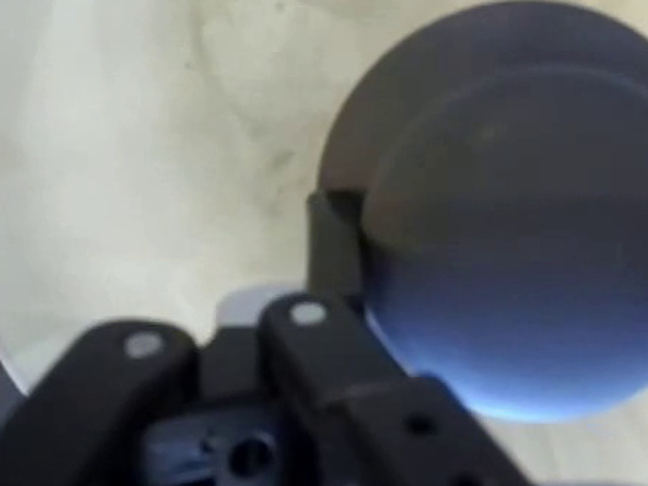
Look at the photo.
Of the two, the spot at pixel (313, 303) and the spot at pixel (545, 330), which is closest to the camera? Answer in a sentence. The spot at pixel (313, 303) is in front.
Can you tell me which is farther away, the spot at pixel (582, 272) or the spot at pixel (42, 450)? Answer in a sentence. The spot at pixel (582, 272) is more distant.
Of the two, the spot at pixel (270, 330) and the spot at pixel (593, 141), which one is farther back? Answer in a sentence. The spot at pixel (593, 141) lies farther out.
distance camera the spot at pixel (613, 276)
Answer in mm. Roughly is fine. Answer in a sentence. I'd say 150mm.
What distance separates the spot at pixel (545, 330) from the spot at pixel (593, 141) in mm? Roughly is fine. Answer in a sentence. I'd say 28mm.
